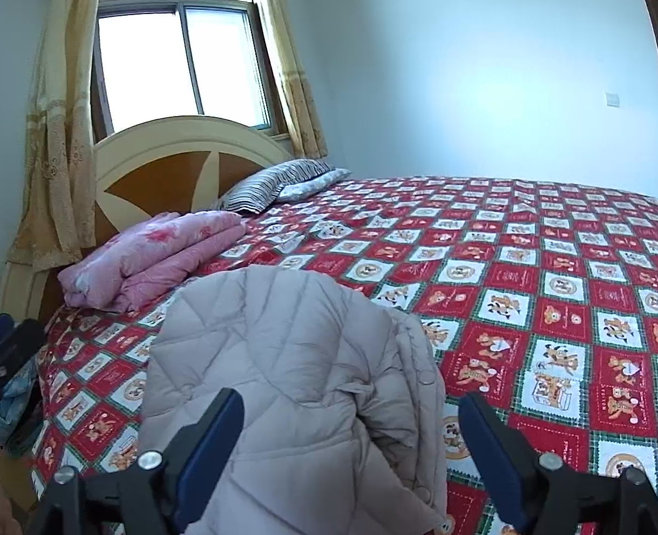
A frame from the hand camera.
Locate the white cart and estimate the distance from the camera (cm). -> Not in frame
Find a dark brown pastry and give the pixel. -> Not in view
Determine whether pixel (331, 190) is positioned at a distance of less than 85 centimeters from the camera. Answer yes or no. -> No
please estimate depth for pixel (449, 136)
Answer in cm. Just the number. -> 214.8
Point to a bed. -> (628, 316)
